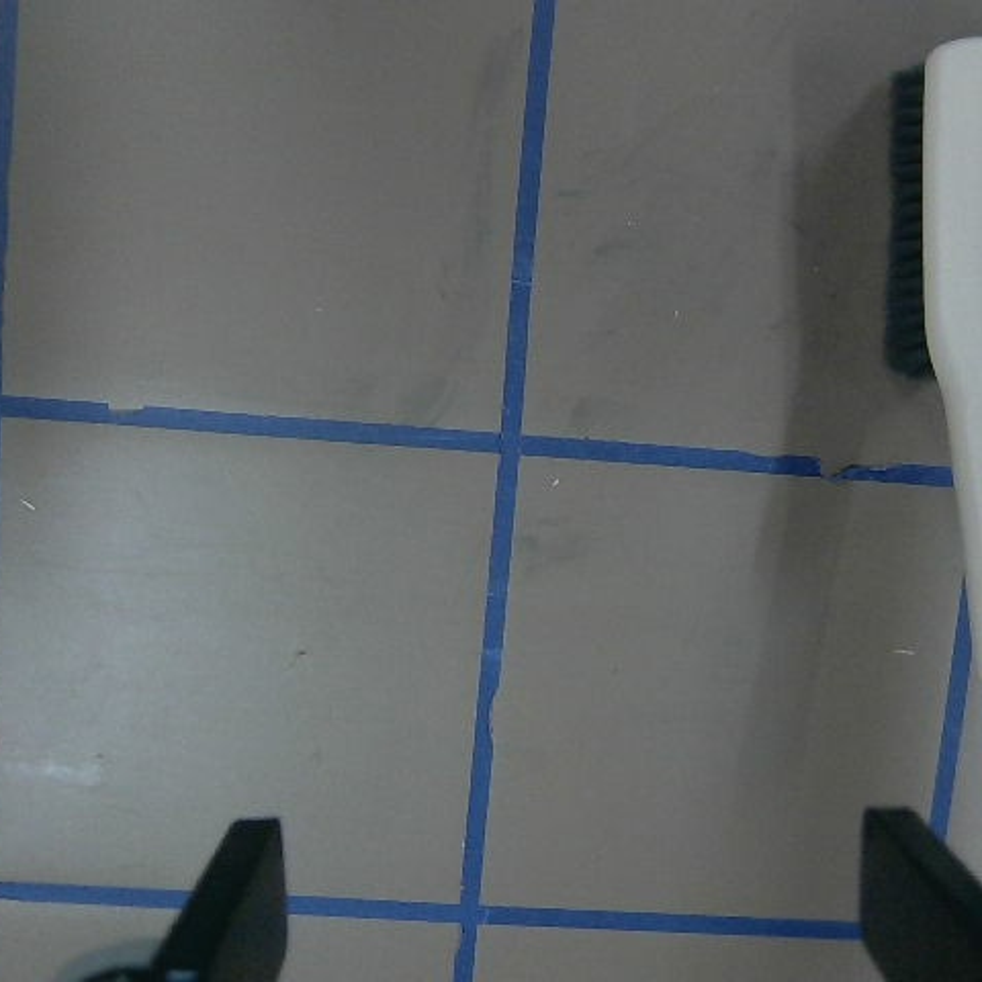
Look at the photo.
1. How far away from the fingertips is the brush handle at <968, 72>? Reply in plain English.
Straight-line range from the fingertips to the brush handle at <968, 72>: 38.4 cm.
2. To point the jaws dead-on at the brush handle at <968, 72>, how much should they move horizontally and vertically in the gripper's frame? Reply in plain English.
To line the gripper up with the brush handle at <968, 72> in its own frame, it should move 18.7 cm right and 21.3 cm up.
